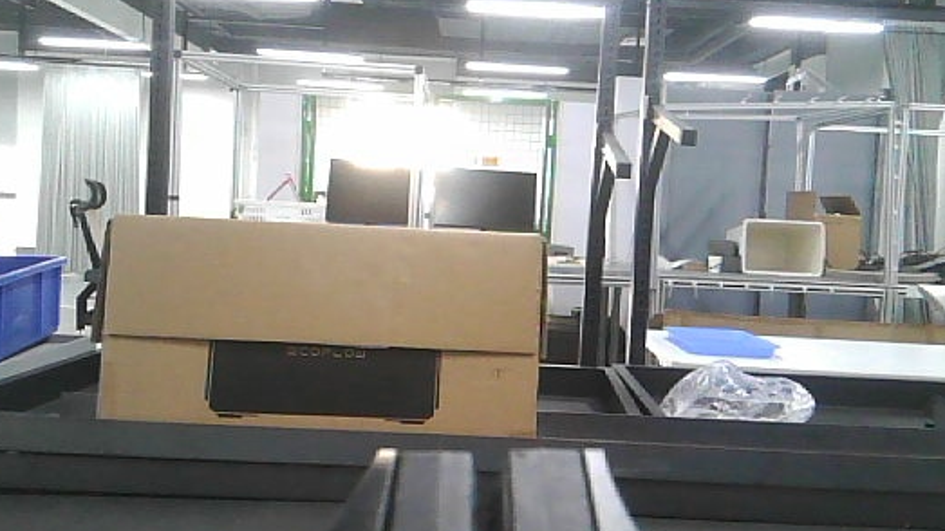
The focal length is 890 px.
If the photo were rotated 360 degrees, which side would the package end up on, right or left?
Left.
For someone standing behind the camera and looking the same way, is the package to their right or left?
Left.
